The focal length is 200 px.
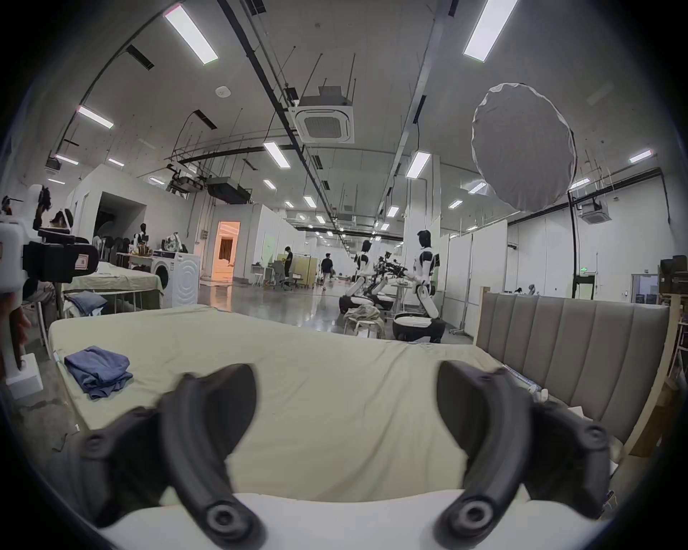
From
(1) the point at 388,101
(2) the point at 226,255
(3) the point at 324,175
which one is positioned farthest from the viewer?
(3) the point at 324,175

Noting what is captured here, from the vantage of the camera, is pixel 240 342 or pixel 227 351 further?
pixel 240 342

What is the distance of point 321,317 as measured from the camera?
3771 millimetres

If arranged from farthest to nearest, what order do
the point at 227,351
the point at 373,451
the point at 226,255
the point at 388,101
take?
the point at 226,255 → the point at 388,101 → the point at 227,351 → the point at 373,451

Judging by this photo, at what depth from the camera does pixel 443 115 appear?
3.818 meters

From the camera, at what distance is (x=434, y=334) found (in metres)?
2.421

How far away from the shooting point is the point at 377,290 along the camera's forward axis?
5.389 metres

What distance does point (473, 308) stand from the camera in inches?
113.29

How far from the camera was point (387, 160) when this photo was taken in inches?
259.93

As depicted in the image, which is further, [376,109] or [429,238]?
[376,109]

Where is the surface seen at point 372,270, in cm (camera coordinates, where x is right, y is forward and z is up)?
(59.5, 417.1, 9.1)

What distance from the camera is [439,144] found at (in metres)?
5.067

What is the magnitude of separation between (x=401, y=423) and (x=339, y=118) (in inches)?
143.71

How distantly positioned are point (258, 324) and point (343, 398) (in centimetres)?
79.7

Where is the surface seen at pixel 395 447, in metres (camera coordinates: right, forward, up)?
(0.107, 0.317, -0.358)

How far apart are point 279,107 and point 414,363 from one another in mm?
4082

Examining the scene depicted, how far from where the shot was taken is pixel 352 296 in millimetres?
4214

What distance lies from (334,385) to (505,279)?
8.719 ft

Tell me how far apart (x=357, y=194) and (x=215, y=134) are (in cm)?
655.5

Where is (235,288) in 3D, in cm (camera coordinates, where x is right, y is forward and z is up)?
(-340.5, 583.1, -42.4)

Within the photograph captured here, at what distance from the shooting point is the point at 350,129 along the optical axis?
2930 mm

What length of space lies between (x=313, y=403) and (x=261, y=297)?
5.118m

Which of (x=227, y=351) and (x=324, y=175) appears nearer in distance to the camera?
(x=227, y=351)
